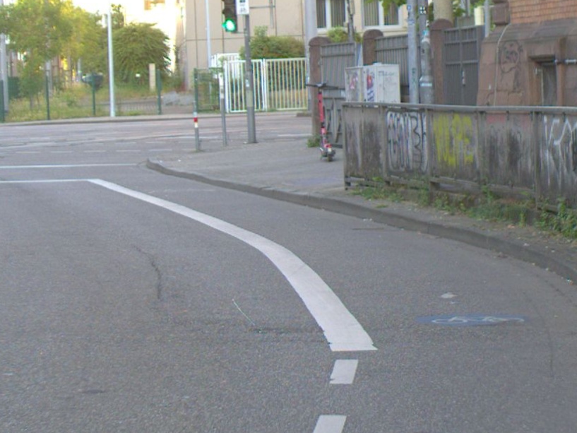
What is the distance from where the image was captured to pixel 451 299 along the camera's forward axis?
16.7m

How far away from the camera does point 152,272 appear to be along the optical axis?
19.9 m

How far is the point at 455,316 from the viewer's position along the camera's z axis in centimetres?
1557

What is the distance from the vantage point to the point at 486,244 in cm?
2174

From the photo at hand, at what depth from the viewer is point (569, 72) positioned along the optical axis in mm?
30140

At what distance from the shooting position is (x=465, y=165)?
24.7 m

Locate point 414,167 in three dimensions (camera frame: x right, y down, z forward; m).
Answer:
(1.39, -0.55, 26.90)

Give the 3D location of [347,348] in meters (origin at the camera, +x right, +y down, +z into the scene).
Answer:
(0.33, 0.75, 13.83)

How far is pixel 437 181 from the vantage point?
25.6 metres

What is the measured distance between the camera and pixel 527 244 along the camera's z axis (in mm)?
20413

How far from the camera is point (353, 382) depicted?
12379 millimetres
